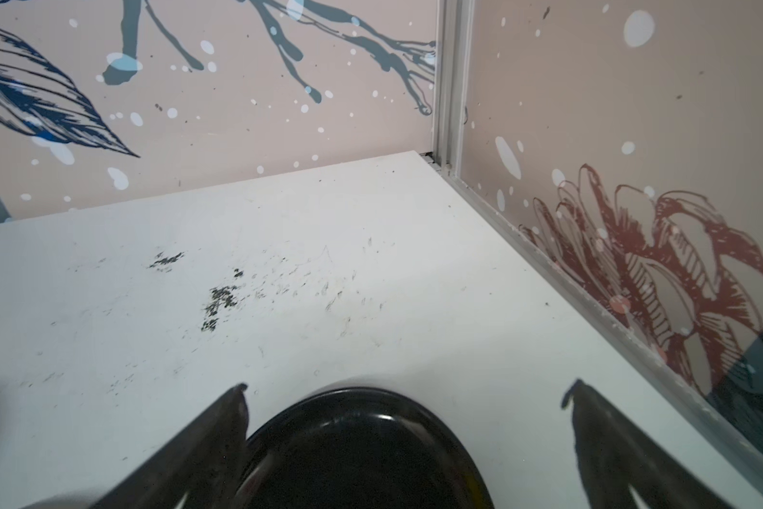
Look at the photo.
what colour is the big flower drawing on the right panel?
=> reddish brown
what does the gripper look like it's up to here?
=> it seems to be lining up with a round item on the table, maybe to pick it up or having just put it down.
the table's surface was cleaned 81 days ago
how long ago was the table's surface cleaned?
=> it was cleaned 81 days ago.
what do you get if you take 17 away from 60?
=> 43
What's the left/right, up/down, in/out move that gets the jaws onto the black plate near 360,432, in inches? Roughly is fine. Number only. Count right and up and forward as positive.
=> -1, -4, 2
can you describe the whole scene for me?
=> a gripper with two dark, blurry fingers is over a worn white table, with a shiny black round dish partly in view between them. the tabletop has dark scuffs and chipped marks. behind it are pinkish-beige panels printed with plants, a leaf, a flower and white spots.
